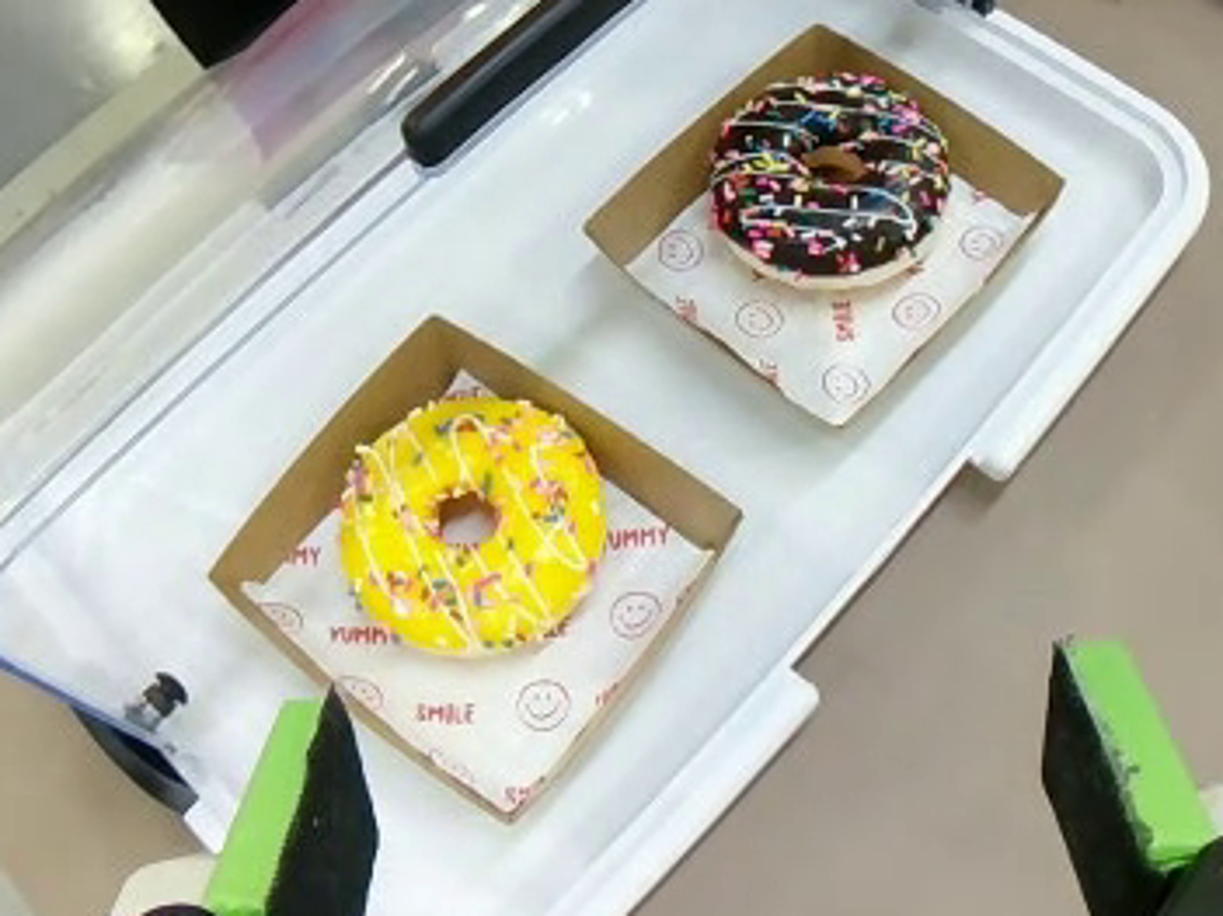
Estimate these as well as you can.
1. How wide should I open the fingers to get around the yellow donut at (447, 597)?
9.1 cm
2. Give me the width of the sprinkled donut at (827, 186), please.
9.1 cm
